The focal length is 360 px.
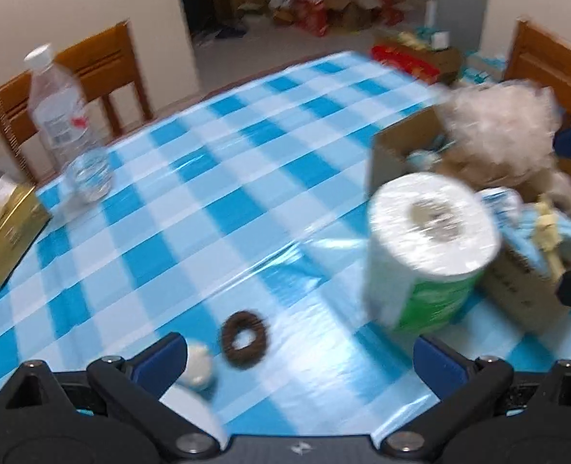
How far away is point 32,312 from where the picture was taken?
1.086 feet

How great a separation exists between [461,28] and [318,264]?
2109 millimetres

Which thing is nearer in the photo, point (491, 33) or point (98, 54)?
point (98, 54)

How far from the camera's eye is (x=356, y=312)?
30.7 cm

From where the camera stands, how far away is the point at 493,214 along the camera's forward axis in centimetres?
30.4

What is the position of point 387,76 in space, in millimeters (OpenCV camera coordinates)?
(182, -285, 597)

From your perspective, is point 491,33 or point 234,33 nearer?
point 491,33

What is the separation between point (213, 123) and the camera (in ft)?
1.73

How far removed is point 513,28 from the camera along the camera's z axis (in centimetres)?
128.4

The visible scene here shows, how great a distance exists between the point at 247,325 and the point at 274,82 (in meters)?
0.46

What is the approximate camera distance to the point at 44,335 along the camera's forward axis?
1.023ft

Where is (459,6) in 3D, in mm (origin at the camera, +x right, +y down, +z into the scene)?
(1002, -1352, 1636)

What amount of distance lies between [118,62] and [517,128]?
0.79 m

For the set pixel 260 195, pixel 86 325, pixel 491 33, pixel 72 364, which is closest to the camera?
pixel 72 364

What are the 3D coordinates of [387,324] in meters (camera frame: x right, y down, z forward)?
(0.084, 0.076, 0.281)

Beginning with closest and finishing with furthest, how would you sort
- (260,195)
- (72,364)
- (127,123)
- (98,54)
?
1. (72,364)
2. (260,195)
3. (98,54)
4. (127,123)

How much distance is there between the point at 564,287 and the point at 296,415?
8.49 inches

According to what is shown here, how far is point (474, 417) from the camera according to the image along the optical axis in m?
0.06

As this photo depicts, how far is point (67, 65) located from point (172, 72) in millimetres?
1366

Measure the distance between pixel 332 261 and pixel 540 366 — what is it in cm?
22.7

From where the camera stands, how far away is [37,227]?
404mm

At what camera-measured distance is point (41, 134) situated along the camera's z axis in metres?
0.35

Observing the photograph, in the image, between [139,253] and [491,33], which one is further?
[491,33]
